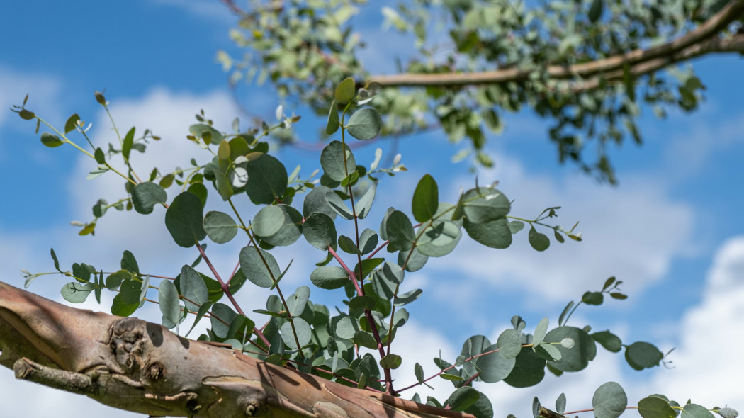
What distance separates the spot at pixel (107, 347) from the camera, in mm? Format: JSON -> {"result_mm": 611}
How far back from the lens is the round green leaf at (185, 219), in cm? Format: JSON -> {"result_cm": 68.0}
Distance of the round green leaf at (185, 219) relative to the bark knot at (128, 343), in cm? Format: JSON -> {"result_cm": 12.2}
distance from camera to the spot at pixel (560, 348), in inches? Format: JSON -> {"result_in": 28.7}
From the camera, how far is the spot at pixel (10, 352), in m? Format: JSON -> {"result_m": 0.614}
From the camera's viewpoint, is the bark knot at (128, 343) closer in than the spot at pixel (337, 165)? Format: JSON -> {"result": true}
